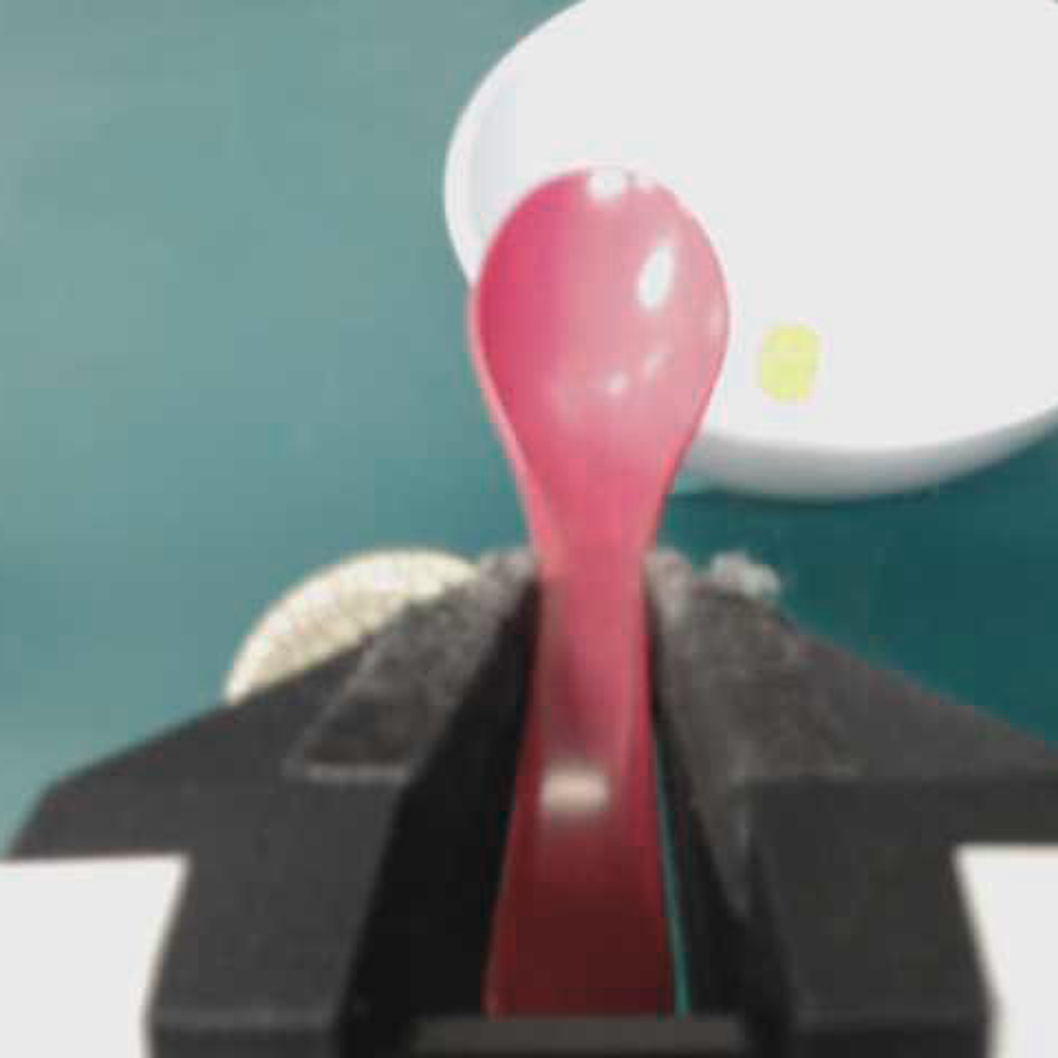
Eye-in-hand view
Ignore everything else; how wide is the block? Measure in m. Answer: 0.012 m
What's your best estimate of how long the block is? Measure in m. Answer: 0.018 m
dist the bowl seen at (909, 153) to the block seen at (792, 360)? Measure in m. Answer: 0.077 m
